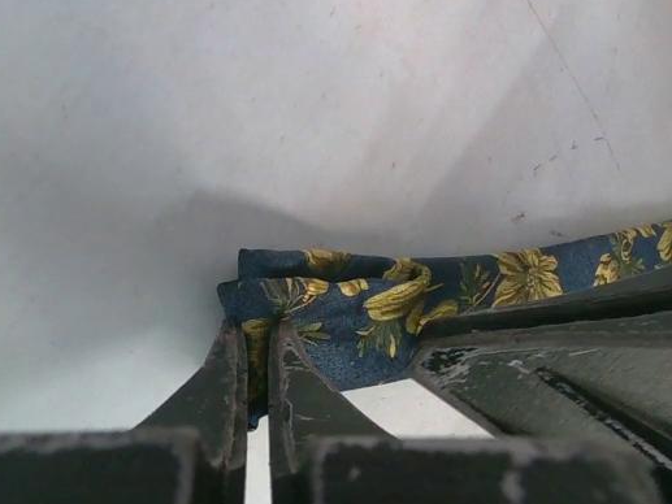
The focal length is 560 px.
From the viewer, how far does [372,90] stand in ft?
0.58

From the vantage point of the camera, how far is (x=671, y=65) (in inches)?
11.59

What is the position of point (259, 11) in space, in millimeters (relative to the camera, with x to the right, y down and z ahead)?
(-21, -64, 148)

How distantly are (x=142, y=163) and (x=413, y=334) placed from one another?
0.10 meters

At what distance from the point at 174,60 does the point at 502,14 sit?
12.9 cm

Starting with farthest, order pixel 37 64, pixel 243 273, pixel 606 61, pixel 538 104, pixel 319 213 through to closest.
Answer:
1. pixel 606 61
2. pixel 538 104
3. pixel 319 213
4. pixel 243 273
5. pixel 37 64

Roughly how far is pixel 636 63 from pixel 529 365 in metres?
0.19

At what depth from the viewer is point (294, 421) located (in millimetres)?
79

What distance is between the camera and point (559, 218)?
10.08 inches

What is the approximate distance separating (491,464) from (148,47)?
12.8 cm

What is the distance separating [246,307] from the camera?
0.450ft

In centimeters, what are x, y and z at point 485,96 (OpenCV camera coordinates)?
(5.3, -5.6, 21.1)

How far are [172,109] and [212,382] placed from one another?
0.07 m

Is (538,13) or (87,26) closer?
(87,26)

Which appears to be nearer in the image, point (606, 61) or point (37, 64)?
point (37, 64)

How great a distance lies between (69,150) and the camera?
12.3 cm

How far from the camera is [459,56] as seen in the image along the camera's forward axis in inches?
7.85

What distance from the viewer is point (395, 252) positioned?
0.20 meters

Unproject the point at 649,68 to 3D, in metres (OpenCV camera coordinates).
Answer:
(0.146, -0.086, 0.282)

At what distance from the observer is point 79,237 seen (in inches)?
5.04

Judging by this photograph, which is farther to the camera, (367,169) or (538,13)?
(538,13)

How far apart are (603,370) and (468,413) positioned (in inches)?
1.46

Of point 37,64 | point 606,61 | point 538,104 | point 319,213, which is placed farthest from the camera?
point 606,61
